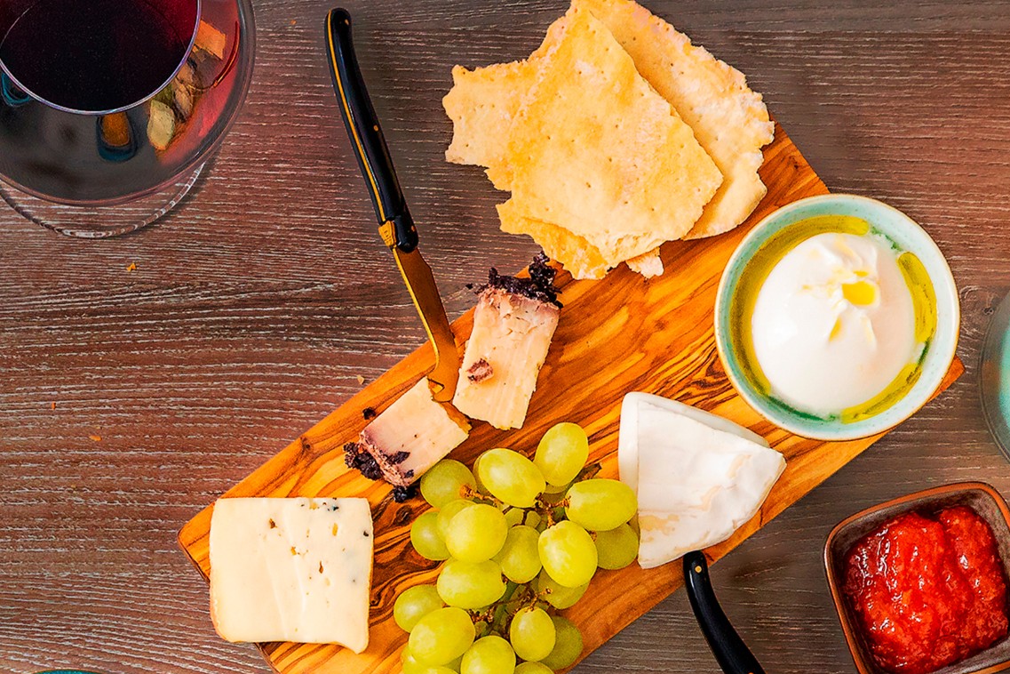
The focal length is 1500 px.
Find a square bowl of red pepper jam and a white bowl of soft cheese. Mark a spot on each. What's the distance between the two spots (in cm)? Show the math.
Square bowl of red pepper jam: at (933, 589), depth ≈ 56.0 cm
White bowl of soft cheese: at (839, 317), depth ≈ 52.9 cm
Offset across the image ≈ 10.6 cm
Depth offset = 56.0 - 52.9 = 3.1 cm
Straight-line distance = √(offset across the image² + depth offset²) = √(10.6² + 3.1²) = 11.0 cm
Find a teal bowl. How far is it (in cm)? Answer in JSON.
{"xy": [902, 242], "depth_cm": 55.2}
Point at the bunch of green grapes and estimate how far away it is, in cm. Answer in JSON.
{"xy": [502, 613], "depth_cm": 56.0}
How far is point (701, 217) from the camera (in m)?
0.57
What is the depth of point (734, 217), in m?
0.57
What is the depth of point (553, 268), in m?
0.57
